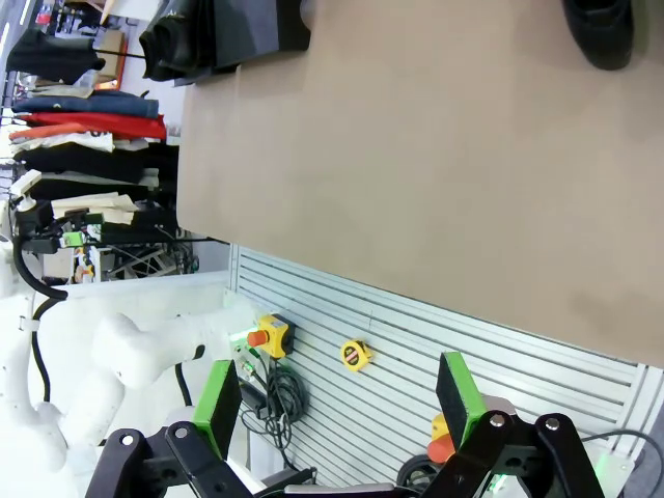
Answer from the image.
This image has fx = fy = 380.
farther object (the point at (177, 319) | the point at (239, 285)): the point at (239, 285)
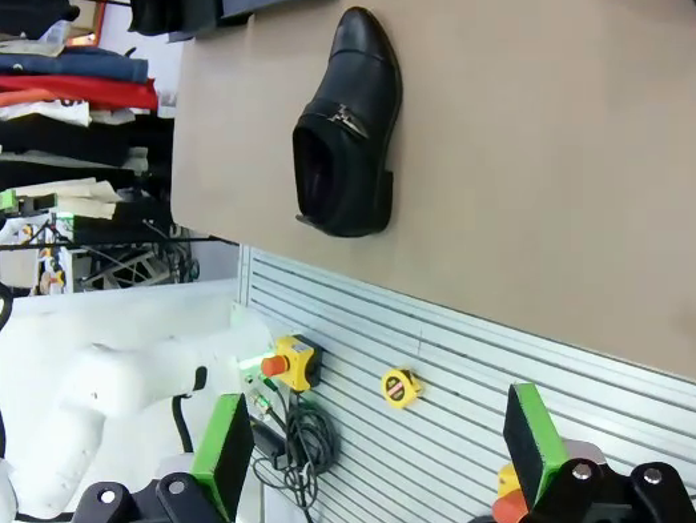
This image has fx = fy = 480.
farther object (the point at (151, 249) | the point at (560, 503)): the point at (151, 249)
